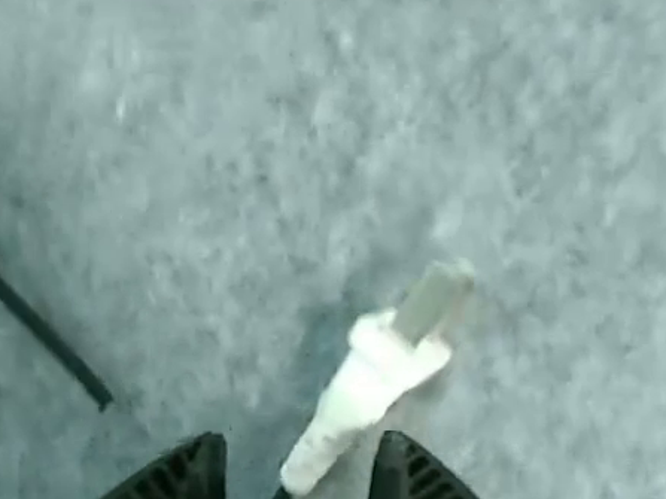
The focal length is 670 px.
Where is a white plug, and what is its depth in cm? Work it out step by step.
Location: (386, 364)
Opposite edges: (303, 434), (472, 277)
Size in pixels = sqrt((472 - 303)**2 + (434 - 277)**2) = 231 px
Actual size ~ 4.5 cm
Distance from the camera = focal length * actual size / size in pixels = 670 * 4.5 / 231 = 13.1 cm
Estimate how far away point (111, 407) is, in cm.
14.6
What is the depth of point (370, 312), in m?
0.13
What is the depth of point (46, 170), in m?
0.14
